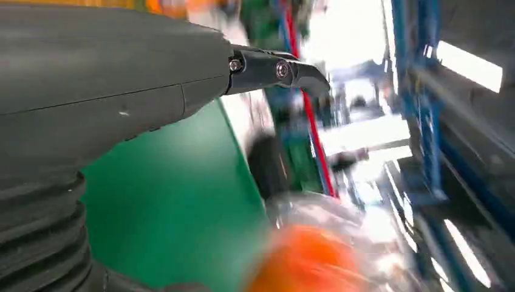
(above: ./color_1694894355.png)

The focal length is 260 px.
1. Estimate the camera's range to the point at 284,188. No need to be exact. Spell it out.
one hundred one centimetres
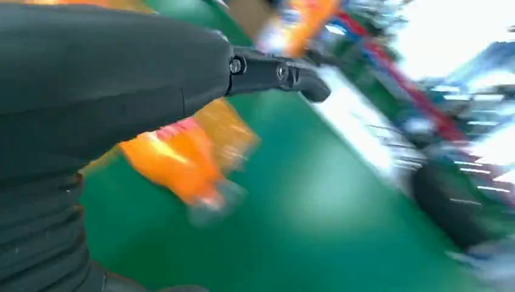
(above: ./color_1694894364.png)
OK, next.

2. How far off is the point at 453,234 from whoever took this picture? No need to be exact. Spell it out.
sixty-seven centimetres
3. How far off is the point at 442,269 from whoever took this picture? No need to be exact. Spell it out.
fifty-three centimetres
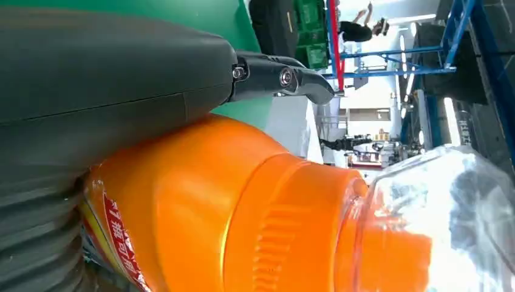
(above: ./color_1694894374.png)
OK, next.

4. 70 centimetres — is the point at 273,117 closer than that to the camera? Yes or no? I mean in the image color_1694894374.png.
no
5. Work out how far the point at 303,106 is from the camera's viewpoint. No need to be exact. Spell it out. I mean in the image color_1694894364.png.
sixty-six centimetres
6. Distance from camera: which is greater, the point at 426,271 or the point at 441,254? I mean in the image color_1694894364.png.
the point at 441,254
